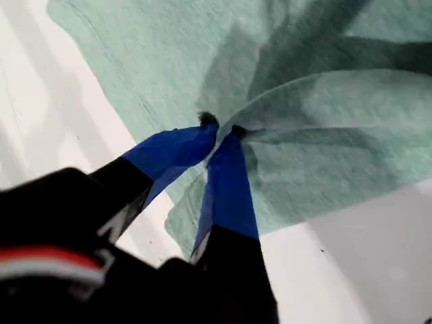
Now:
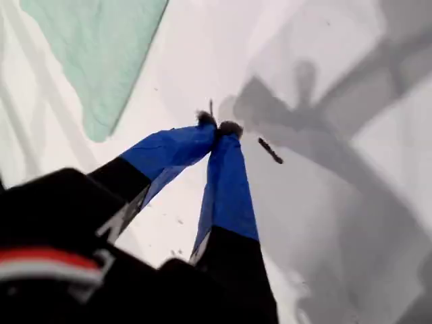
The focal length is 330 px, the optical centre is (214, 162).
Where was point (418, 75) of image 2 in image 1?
out of view
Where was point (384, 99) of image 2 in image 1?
out of view
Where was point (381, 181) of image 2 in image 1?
out of view
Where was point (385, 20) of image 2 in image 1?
out of view
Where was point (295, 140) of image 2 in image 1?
out of view
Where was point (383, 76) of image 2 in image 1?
out of view
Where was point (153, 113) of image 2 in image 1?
[308, 267]
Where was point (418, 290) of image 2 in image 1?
out of view
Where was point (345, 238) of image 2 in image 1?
out of view
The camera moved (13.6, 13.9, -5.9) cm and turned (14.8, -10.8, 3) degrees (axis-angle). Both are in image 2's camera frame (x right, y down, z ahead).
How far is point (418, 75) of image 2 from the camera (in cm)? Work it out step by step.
Same point in image 1: out of view, so can't triangulate
Depth ≈ 11.1 cm
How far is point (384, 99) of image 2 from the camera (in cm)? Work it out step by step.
Same point in image 1: out of view, so can't triangulate
Depth ≈ 12.0 cm
